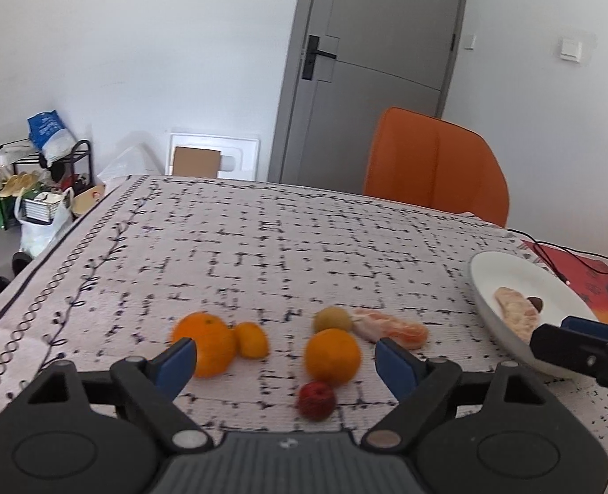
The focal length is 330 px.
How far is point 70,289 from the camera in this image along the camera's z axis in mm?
219

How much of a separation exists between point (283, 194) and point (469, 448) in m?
0.45

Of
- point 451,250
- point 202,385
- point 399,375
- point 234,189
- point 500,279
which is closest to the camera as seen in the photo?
point 399,375

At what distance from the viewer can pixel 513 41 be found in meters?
1.01

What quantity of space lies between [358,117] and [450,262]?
139.3 centimetres

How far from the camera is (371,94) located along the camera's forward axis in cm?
154.3

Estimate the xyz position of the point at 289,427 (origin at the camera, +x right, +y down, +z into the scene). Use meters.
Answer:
(-0.008, 0.105, 0.172)

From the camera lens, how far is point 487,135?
4.136 feet

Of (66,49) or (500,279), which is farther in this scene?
(66,49)

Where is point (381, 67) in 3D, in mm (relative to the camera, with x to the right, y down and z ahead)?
(398, -914, 1475)

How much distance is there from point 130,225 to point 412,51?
1.67m

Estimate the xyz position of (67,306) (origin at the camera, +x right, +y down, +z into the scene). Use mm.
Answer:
(-180, 44, 203)

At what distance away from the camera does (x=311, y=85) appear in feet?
4.90

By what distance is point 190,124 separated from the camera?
1.53 metres

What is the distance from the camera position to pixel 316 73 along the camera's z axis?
1465mm

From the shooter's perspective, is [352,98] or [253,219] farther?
[352,98]

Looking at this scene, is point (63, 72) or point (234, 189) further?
point (63, 72)

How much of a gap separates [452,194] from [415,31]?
113.3cm

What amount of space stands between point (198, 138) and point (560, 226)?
162.3 centimetres

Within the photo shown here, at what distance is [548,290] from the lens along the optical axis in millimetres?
338

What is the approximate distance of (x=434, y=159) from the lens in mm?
812

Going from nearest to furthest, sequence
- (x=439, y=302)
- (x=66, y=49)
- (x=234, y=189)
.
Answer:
1. (x=439, y=302)
2. (x=234, y=189)
3. (x=66, y=49)

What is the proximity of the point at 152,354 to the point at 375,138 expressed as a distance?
0.68m
